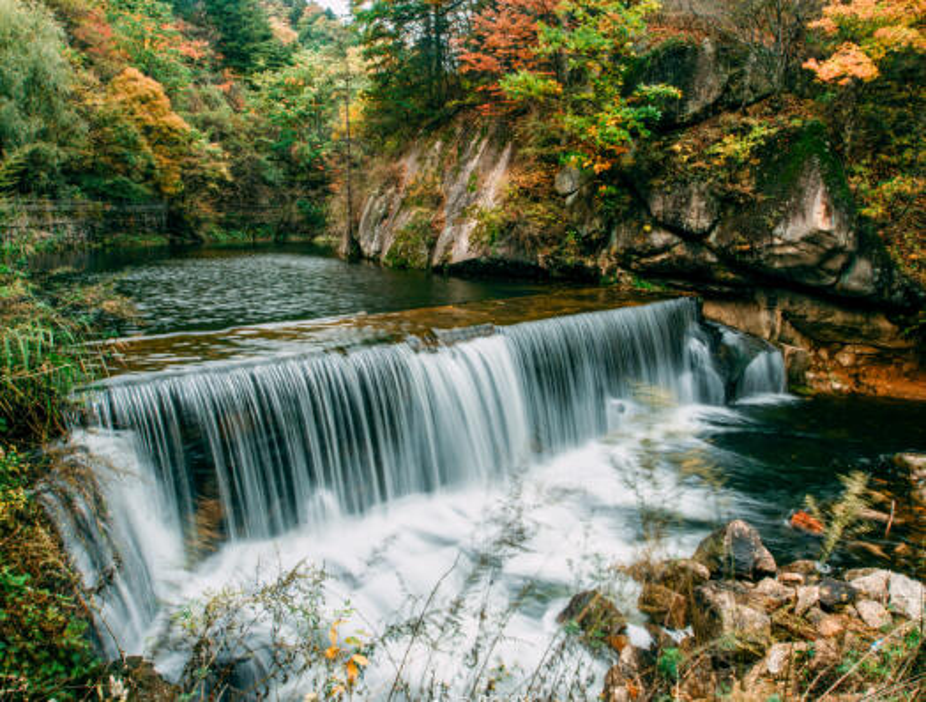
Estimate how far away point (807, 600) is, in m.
3.921
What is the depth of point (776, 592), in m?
4.070
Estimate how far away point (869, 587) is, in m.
4.066
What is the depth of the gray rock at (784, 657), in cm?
323.1
